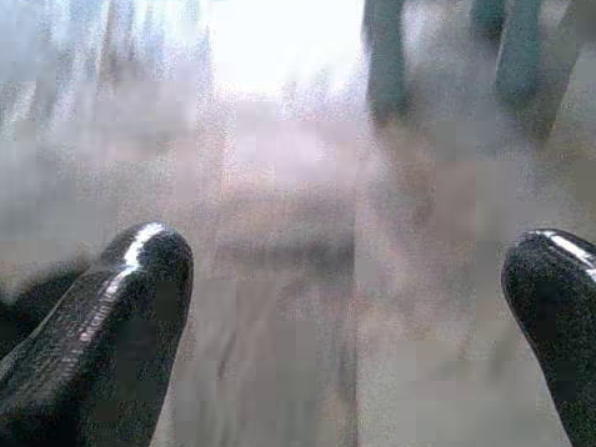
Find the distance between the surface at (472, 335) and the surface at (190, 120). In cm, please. 78.5 centimetres
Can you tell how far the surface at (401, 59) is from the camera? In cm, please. 99.8 centimetres
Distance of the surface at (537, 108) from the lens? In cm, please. 100.2 centimetres
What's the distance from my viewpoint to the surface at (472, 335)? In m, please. 0.788 metres
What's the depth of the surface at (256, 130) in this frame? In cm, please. 112.9 centimetres
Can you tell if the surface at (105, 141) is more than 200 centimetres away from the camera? no
